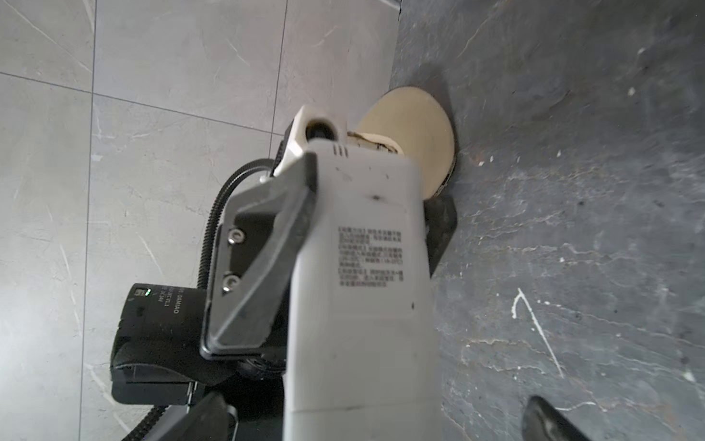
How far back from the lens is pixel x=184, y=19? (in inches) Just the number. 20.4
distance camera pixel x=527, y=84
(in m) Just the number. 0.284
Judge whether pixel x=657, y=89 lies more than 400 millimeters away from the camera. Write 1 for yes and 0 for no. 0
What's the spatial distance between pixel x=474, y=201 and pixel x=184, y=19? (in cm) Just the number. 50.5
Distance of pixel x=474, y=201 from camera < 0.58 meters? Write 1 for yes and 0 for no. 1
